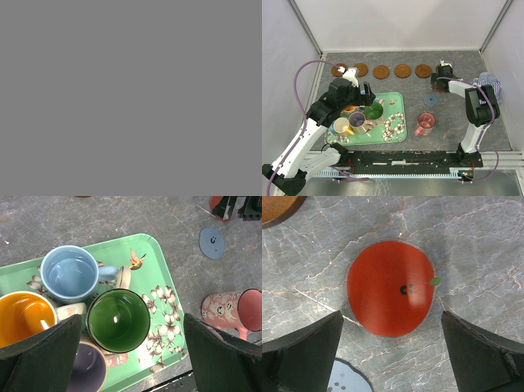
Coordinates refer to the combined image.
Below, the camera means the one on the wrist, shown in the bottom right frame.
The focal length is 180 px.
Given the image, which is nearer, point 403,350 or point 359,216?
point 359,216

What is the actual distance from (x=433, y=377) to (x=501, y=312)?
92 millimetres

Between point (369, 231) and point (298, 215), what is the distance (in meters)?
0.058

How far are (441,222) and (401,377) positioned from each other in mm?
149

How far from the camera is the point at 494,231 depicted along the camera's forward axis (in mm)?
152

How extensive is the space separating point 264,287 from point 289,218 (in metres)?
0.062

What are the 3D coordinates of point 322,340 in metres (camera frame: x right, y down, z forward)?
(-0.043, 0.028, 0.108)

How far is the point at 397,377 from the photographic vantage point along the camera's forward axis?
0.174 metres

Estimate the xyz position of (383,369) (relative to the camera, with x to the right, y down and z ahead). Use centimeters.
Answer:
(-0.9, 7.3, 17.2)

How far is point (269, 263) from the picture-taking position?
0.482 ft

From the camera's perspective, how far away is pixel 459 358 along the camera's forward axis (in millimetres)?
111

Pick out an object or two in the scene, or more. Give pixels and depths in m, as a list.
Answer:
- red coaster [390, 287]: 0.156 m

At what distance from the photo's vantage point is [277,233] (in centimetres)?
14.3

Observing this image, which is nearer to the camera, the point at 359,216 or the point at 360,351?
the point at 359,216

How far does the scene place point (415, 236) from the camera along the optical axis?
0.149 metres

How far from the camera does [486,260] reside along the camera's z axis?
0.514 ft

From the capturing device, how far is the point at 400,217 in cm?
14.6
